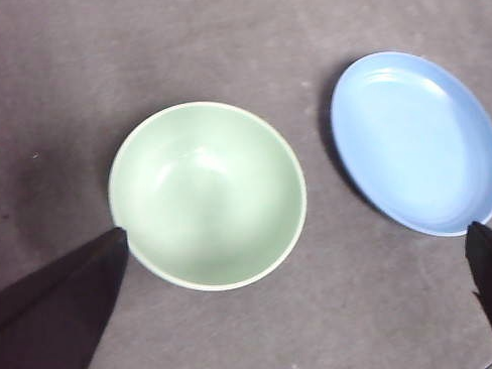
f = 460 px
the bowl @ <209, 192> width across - 5.5 inches
